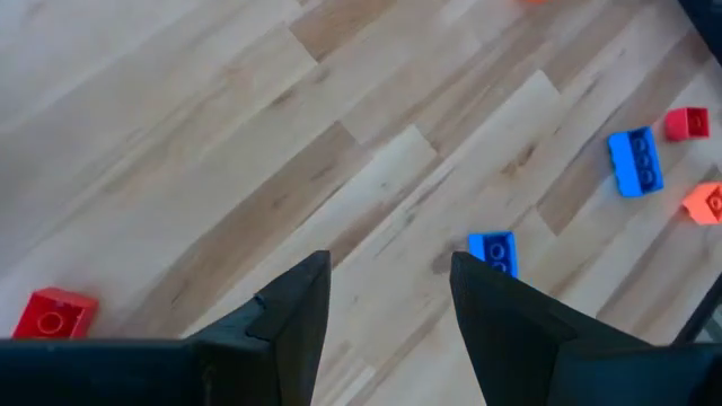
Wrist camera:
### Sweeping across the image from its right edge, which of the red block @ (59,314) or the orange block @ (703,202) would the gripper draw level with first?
the orange block

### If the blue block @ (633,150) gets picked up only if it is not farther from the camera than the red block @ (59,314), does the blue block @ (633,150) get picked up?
no

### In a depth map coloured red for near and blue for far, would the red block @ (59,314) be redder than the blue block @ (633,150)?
yes

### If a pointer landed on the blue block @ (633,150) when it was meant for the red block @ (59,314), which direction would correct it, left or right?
left

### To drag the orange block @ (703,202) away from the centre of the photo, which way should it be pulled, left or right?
right

